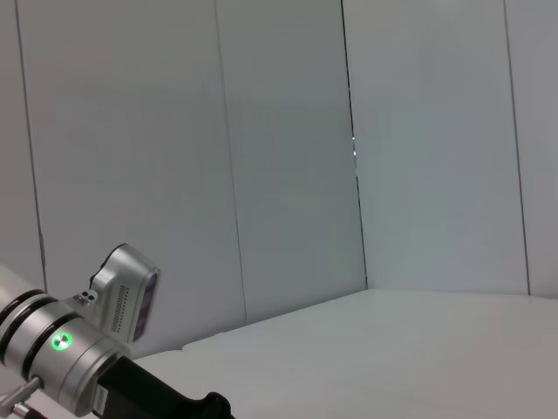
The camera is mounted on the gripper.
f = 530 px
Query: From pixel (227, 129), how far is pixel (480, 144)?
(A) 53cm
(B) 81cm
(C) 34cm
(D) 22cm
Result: (A) 53cm
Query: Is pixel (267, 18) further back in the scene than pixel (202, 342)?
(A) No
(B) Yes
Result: (B) Yes
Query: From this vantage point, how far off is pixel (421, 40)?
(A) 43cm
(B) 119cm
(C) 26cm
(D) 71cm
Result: (B) 119cm
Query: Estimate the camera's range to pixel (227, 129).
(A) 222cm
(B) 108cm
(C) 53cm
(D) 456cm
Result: (B) 108cm
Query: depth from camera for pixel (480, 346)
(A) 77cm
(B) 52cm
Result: (A) 77cm
